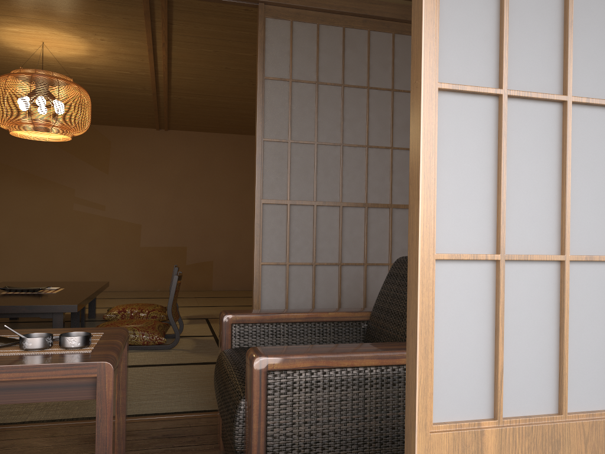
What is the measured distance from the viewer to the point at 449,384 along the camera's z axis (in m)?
3.39

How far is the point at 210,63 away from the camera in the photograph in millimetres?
5028

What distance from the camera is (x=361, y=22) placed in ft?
8.59

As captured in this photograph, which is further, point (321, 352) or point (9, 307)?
point (9, 307)

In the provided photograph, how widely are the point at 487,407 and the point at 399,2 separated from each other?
2.43 m

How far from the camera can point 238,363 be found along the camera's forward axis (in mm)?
1710

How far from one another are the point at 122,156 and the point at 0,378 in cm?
715

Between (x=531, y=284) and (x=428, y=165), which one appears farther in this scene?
(x=531, y=284)

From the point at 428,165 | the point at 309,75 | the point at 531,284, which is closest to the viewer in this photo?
the point at 428,165

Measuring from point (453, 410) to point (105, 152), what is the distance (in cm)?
650

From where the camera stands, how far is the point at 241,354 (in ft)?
6.09

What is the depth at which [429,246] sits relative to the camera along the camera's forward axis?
86cm

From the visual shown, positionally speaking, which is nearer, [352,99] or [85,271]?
[352,99]

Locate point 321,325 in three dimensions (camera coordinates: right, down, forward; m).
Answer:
(0.08, 0.36, 2.12)

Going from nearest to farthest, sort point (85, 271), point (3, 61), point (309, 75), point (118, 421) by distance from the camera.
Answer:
point (118, 421) → point (309, 75) → point (3, 61) → point (85, 271)

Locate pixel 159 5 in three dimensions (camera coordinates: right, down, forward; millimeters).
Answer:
(-1032, -1680, 3788)

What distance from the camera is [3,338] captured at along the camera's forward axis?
1537mm

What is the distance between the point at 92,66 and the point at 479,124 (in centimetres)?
378

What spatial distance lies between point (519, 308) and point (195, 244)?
565cm

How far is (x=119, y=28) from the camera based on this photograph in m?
4.22

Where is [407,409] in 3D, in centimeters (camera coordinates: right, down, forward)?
(18, 29, 89)

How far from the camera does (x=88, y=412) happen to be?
7.97ft

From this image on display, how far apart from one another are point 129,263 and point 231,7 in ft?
16.8
